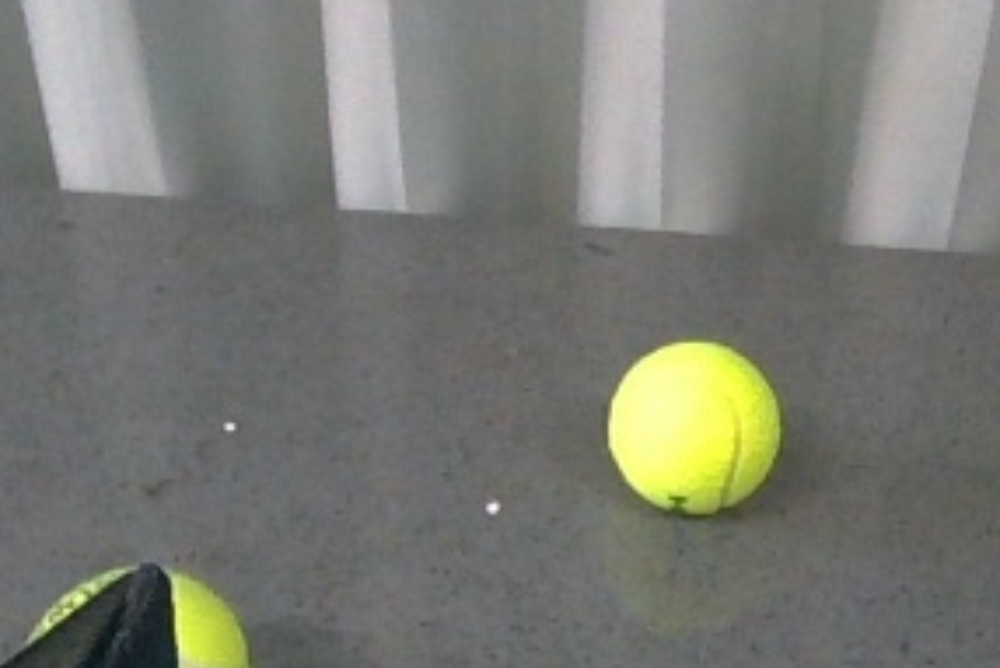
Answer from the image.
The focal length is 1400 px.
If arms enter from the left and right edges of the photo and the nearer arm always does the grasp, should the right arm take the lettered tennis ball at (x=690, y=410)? yes
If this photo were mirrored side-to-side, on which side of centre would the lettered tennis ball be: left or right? left
